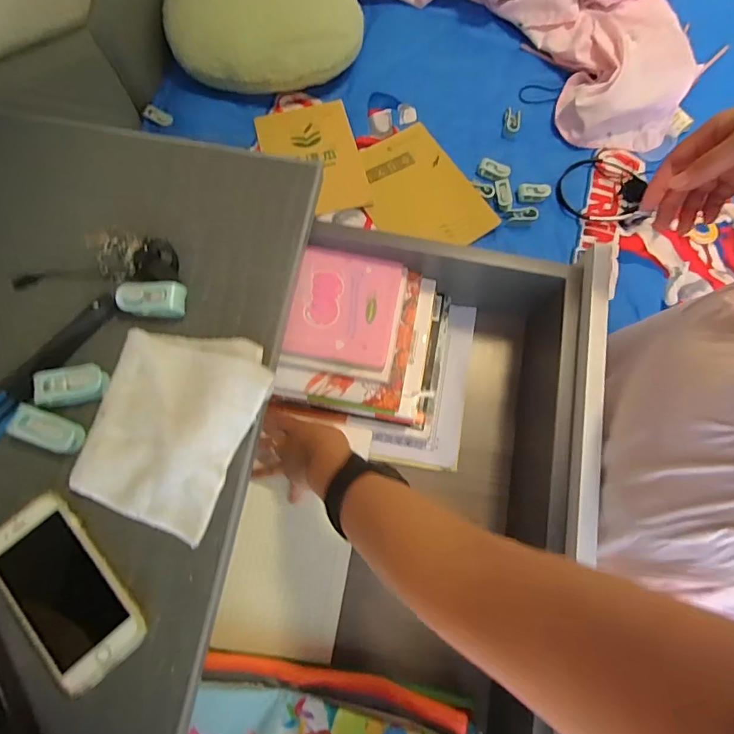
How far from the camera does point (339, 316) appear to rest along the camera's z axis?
0.509 metres

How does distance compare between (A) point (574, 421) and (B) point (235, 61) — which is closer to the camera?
(A) point (574, 421)

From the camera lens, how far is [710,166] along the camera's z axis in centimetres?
34.5

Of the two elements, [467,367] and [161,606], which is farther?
[467,367]

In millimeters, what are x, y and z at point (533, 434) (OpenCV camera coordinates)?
(211, 86, 587)

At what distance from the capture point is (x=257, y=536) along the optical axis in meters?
0.516

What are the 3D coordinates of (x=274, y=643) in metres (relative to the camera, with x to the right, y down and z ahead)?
(-0.096, 0.288, 0.487)

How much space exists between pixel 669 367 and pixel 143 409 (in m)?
0.432

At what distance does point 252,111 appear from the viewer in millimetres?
848

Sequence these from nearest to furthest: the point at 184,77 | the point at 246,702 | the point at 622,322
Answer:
the point at 246,702, the point at 622,322, the point at 184,77

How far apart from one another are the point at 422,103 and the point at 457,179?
183 millimetres

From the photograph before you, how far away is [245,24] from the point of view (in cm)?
77.0

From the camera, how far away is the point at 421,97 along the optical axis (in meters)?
0.870

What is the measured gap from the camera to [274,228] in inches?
17.74

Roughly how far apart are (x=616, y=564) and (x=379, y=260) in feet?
1.234

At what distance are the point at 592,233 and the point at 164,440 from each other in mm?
749

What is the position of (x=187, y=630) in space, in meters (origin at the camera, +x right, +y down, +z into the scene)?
(-0.138, 0.203, 0.360)

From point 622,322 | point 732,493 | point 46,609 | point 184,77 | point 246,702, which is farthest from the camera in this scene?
point 184,77

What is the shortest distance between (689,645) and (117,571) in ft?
1.234

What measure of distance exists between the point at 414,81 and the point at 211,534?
2.872 ft

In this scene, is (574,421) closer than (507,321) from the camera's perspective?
Yes

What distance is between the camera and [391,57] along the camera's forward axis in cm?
89.3

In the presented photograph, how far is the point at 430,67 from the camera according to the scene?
0.893 metres
